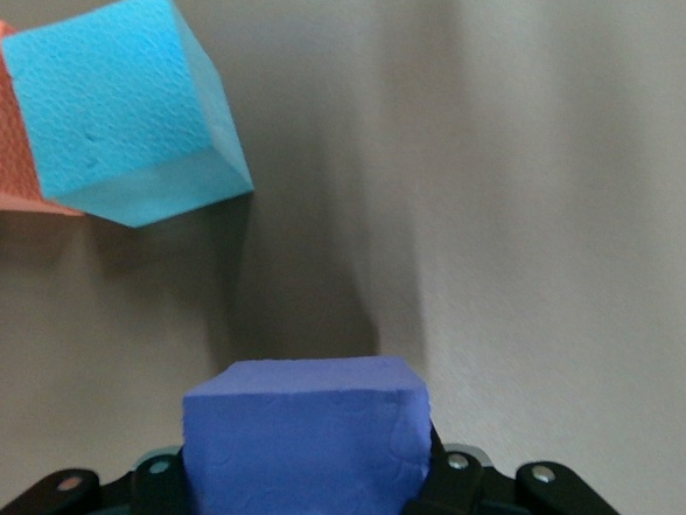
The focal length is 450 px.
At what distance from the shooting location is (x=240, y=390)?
0.109 meters

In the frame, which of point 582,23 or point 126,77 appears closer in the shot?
point 126,77

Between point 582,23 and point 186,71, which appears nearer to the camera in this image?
point 186,71

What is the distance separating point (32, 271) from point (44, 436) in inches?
2.93

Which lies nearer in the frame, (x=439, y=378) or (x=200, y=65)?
(x=200, y=65)

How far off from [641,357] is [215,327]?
0.190m

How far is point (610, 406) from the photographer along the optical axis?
0.196 meters

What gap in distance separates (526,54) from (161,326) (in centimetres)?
21.1

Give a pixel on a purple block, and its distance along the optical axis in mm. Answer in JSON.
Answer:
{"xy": [306, 438], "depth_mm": 105}

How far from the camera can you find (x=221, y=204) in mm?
208

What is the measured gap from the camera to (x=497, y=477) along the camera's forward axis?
114mm

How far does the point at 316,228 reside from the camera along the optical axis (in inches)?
8.11

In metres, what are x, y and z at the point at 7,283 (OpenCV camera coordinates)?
(-0.155, 0.012, 0.209)

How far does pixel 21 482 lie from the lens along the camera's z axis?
0.201 m

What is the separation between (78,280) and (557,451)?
0.228 m

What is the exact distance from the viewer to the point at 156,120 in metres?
0.148

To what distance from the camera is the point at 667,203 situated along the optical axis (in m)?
0.202

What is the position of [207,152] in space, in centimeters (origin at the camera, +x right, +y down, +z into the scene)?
(-4.5, -3.5, 15.1)
